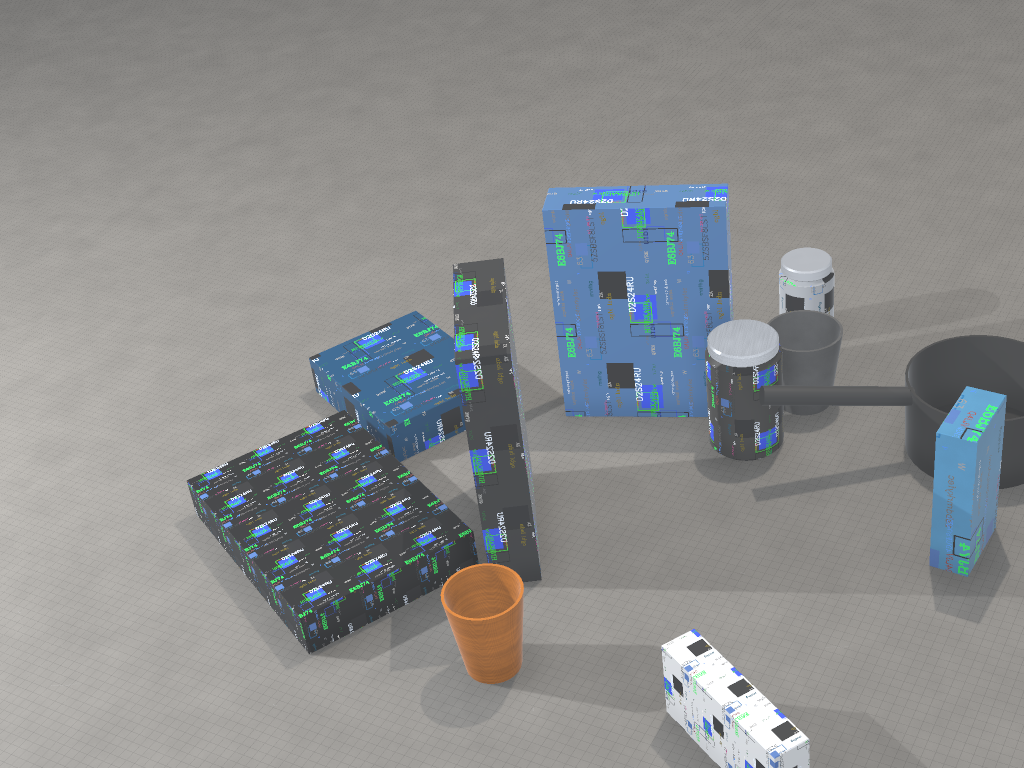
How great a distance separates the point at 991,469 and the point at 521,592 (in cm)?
49.6

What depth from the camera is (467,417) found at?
1521 mm

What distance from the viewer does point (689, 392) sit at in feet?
6.030

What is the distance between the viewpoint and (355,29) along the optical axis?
3067mm

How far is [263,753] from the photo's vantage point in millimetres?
1486

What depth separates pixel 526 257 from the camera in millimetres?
2228

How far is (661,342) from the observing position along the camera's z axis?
180.3 centimetres

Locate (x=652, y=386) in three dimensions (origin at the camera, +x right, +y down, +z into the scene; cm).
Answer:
(16.9, 0.3, 184.2)

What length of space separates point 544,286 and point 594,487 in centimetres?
46.7

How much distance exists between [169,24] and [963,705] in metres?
2.366

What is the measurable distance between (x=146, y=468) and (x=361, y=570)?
42.3 centimetres

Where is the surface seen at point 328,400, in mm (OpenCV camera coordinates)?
(-237, 21, 1971)

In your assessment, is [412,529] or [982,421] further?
[412,529]

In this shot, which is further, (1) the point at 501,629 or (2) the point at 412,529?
(2) the point at 412,529

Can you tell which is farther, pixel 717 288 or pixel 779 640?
pixel 717 288

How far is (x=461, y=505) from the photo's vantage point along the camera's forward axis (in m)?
1.769

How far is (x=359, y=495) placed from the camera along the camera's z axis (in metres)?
1.720
